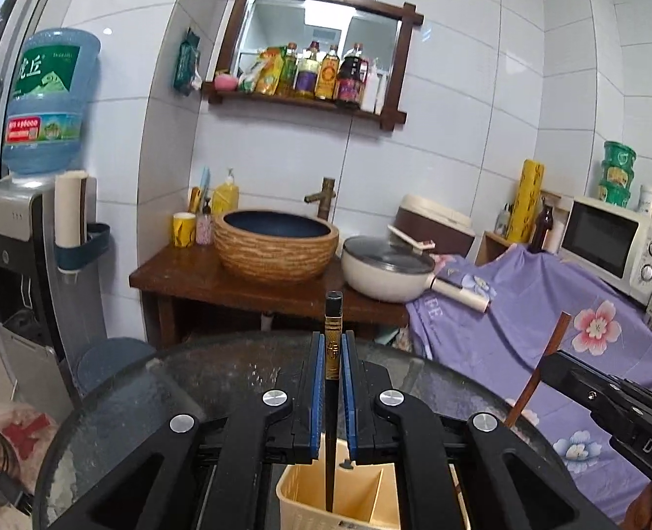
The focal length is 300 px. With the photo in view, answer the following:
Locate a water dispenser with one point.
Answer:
(35, 236)

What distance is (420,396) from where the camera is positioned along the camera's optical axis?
0.495 m

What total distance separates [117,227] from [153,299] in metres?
0.267

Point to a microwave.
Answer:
[614, 241]

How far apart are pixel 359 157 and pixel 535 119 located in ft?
3.015

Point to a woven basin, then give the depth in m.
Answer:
(275, 246), 0.747 m

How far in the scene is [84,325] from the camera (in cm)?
70.0

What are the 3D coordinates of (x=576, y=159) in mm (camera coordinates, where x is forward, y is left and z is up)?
(857, -1018, 430)

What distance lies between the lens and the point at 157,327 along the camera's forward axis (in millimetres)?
910

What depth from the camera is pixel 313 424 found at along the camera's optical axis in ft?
0.240

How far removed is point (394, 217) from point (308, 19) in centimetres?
89.6

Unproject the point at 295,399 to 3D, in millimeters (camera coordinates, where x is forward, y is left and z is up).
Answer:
(83, 9, -40)

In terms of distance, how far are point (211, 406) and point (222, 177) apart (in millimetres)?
912

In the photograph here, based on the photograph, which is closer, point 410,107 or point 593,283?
point 593,283

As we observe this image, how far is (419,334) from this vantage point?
0.787m

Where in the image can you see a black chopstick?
(332, 324)

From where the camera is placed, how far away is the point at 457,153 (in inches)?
43.93

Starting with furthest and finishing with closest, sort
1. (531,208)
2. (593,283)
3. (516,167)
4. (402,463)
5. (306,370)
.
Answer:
(516,167) > (531,208) > (593,283) > (306,370) > (402,463)

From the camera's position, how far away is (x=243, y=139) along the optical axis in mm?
1047

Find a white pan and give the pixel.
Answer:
(386,268)

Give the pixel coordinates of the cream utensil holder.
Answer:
(364,528)

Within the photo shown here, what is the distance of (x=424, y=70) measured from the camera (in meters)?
0.986

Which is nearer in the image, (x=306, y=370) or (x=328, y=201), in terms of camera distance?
(x=306, y=370)
